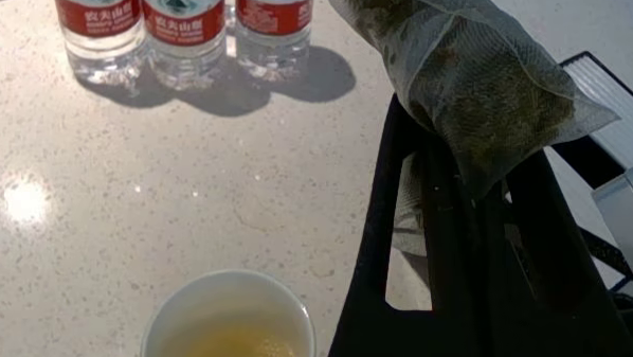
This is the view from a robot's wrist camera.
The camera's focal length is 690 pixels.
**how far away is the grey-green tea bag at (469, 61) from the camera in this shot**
In this image, the depth of the grey-green tea bag at (469, 61) is roughly 11.5 centimetres.

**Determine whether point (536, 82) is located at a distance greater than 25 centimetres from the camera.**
No

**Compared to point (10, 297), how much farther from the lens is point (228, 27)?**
Point (228, 27) is farther from the camera than point (10, 297) by 13.1 centimetres.

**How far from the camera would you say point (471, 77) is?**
The estimated depth of point (471, 77) from the camera is 11.4 centimetres.

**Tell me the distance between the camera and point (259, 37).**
Judging by eye, point (259, 37) is 55.1 centimetres from the camera.

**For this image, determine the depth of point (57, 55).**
Point (57, 55) has a depth from the camera of 59.7 centimetres.

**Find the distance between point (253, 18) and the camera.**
In camera coordinates, point (253, 18) has a depth of 53.7 centimetres.

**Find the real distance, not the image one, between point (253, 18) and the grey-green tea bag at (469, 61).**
A straight line from point (253, 18) to the grey-green tea bag at (469, 61) would be 44.1 centimetres long.

